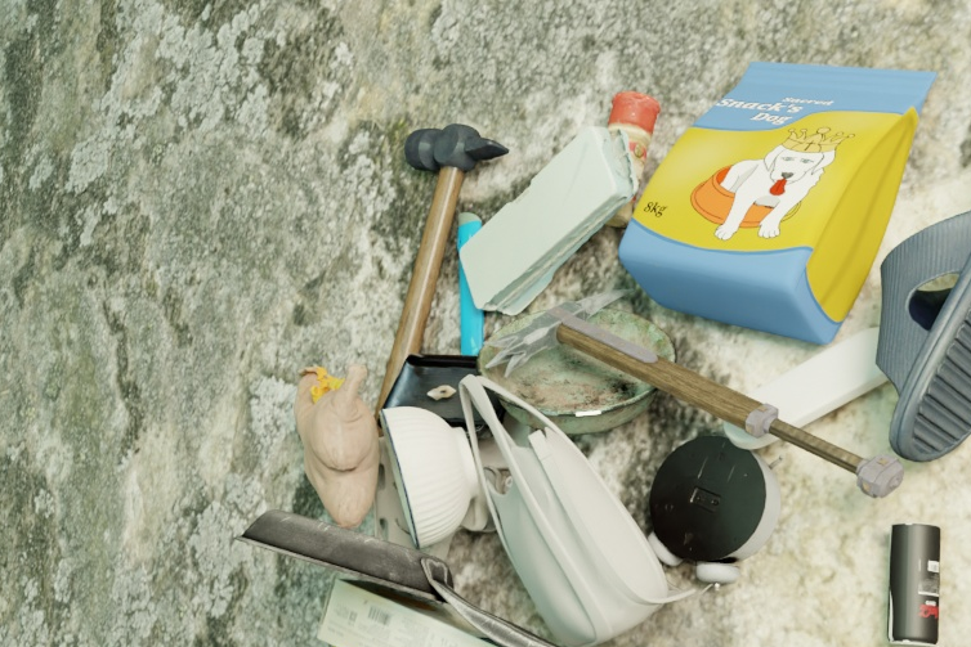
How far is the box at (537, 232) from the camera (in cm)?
100.3
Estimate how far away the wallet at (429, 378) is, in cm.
104.4
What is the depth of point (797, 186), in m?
0.82
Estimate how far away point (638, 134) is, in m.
0.98
